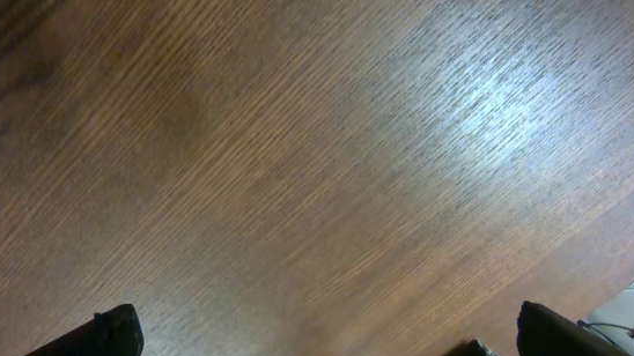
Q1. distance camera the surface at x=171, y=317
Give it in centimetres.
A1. 23.2 cm.

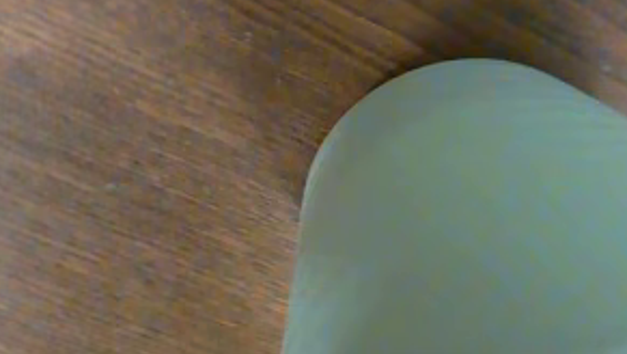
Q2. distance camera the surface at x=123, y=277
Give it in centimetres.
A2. 14.6 cm.

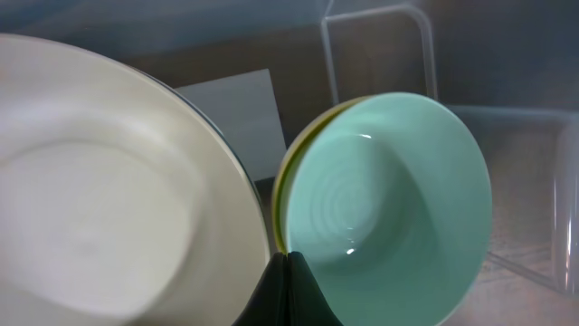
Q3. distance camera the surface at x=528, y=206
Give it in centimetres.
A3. 24.4 cm.

